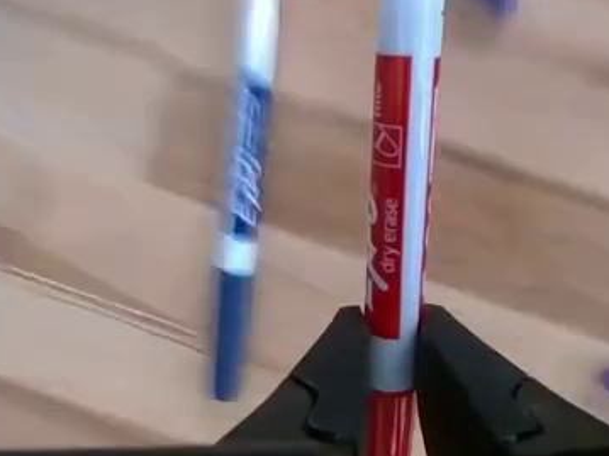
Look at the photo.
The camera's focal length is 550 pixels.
**Question:** More than 10 cm between the camera and point [258, 368]?
**Answer:** yep

**Question:** Could you estimate how much farther point [577, 394] is from the camera than the red dry-erase marker at pixel [396, 183]?
**Answer:** It's 10.5 cm farther away.

**Question:** How far is the blue marker at pixel [238, 183] from where the picture was taken?
**Answer:** The depth is 18.2 cm.

**Question:** Checking: how far is point [43, 85] from my camera right now?
**Answer:** 18.0 cm from the camera.

**Question:** Along the viewing direction, how far away is point [413, 17]?
**Answer:** About 8.1 cm from the camera.

**Question:** Is it more than 30 cm from the camera to point [506, 97]?
**Answer:** nope

